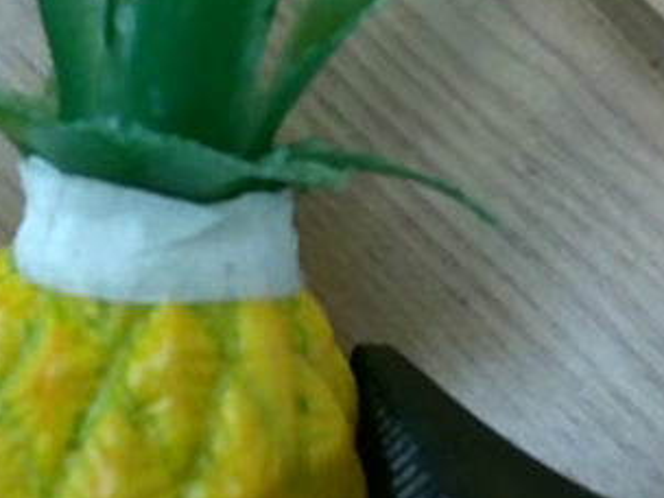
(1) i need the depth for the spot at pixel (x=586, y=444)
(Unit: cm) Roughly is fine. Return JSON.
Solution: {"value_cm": 14}
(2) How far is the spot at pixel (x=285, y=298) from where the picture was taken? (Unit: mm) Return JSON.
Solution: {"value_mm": 94}
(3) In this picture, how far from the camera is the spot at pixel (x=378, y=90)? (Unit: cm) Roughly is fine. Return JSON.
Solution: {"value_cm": 13}
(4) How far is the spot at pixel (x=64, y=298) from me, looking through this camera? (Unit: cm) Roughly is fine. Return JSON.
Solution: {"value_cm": 8}
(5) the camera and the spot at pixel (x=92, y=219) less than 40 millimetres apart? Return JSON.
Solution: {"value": false}
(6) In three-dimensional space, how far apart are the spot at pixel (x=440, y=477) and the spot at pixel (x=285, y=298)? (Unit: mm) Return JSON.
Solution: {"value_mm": 24}
